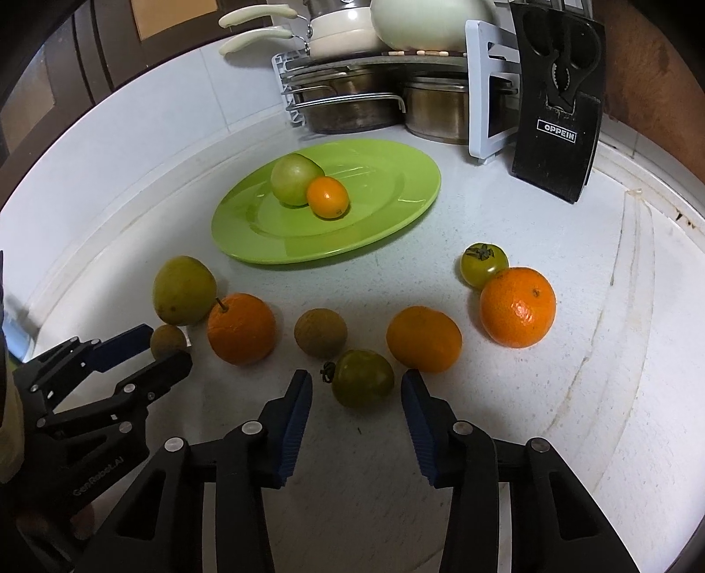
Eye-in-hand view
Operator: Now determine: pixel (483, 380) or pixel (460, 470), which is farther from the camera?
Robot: Measured from the camera, the farther of pixel (483, 380) and pixel (460, 470) is pixel (483, 380).
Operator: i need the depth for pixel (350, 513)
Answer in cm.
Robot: From the lens, pixel (350, 513) is about 9.5 cm away.
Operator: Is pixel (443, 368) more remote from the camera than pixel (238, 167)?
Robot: No.
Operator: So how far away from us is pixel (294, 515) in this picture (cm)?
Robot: The camera is separated from pixel (294, 515) by 9.6 cm.
